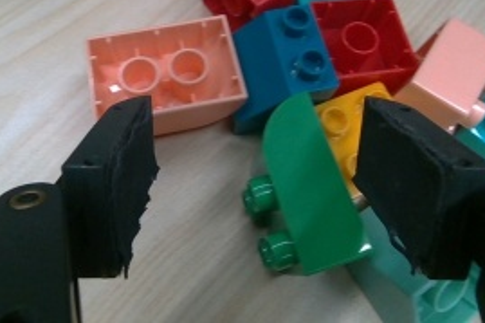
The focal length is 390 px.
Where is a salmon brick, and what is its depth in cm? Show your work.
Pixel: (163, 71)
Edge pixels: (93, 92), (238, 67)
Span in pixels = sqrt((238 - 93)^2 + (92 - 67)^2) = 147 px
Physical span: about 4.7 cm
Depth = focal length * physical span / span in pixels = 390 * 4.7 / 147 = 12.5 cm
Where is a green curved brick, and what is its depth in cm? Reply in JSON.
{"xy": [305, 188], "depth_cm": 10.7}
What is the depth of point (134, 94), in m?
0.125
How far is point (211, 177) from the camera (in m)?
0.138
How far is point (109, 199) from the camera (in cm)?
6.8
